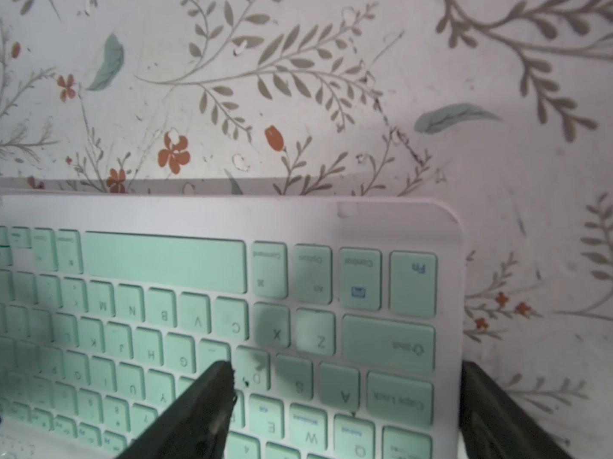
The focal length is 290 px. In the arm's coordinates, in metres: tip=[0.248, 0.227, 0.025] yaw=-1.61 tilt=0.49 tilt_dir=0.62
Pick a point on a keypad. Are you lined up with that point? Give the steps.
Keypad: pixel (203, 312)
Where the gripper would land: (349, 373)
Offset right in the image ≈ -0.061 m
Offset up in the image ≈ 0.013 m
Image right, in the arm's axes = (cos(yaw), sin(yaw)) = (cos(-1.61), sin(-1.61)) = (-0.039, -0.999)
Image up, in the arm's axes = (-sin(yaw), cos(yaw)) = (0.999, -0.039)
Move = offset right · image right + offset up · image up = -0.061 · (-0.039, -0.999) + 0.013 · (0.999, -0.039) = (0.015, 0.060) m
Target = tip + move = (0.248, 0.227) + (0.015, 0.060) = (0.263, 0.287) m
Length of the move = √(0.015² + 0.060²) = 0.062 m
Lined up (within 0.02 m)? 0.062 ≥ 0.02, so no
